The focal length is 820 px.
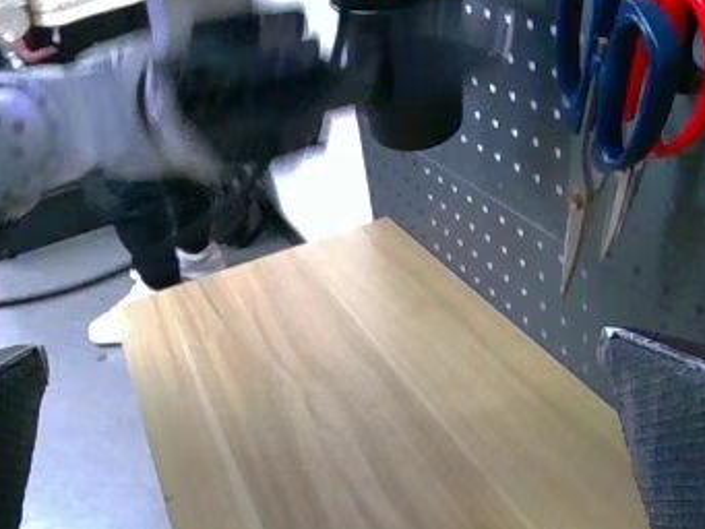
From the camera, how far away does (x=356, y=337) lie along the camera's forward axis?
0.653m

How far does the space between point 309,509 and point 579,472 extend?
6.31 inches

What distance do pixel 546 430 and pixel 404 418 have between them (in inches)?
3.61

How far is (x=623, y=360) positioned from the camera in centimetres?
10.3

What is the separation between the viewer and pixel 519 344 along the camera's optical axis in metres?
0.610

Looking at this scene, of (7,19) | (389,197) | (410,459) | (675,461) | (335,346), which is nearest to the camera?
(675,461)

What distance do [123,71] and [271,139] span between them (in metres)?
0.079

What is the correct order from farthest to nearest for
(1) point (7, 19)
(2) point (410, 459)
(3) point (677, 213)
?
(1) point (7, 19) → (2) point (410, 459) → (3) point (677, 213)

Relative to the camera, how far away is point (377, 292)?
712 mm

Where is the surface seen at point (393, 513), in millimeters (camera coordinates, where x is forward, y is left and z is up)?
(479, -24, -147)

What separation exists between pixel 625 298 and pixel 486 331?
0.153 meters

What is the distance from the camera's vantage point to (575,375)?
0.567 m

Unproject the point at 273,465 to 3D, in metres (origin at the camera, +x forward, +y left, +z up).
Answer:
(0.531, 0.052, -0.133)

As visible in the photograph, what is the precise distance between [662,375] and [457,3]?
386 mm

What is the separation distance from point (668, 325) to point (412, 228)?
0.358 meters

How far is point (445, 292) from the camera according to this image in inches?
27.36

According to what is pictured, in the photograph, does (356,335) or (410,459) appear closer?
(410,459)

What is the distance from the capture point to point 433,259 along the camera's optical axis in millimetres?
748

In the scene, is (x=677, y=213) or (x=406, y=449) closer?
(x=677, y=213)

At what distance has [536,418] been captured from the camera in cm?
53.7

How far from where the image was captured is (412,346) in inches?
24.85

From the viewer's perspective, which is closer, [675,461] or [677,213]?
[675,461]

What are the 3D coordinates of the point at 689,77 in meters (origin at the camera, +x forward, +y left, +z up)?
(0.346, -0.133, 0.074)
